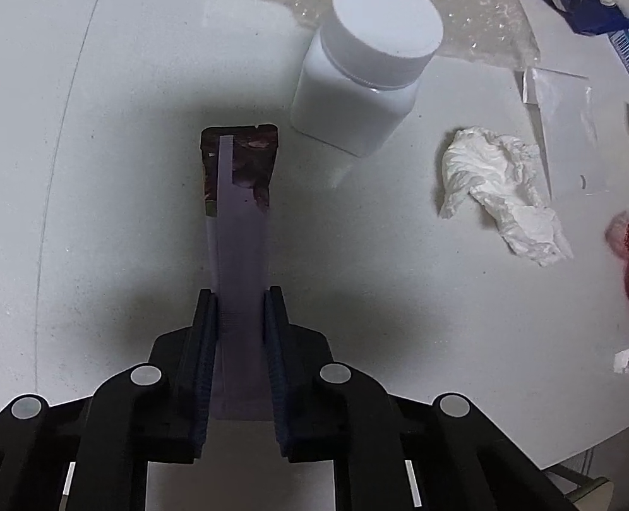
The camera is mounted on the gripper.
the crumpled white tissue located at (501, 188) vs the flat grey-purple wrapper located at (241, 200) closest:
flat grey-purple wrapper
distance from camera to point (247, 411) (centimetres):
13.0
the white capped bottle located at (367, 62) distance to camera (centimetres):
10.4
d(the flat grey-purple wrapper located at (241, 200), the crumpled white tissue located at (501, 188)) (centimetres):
11.4
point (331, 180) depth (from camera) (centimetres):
16.0
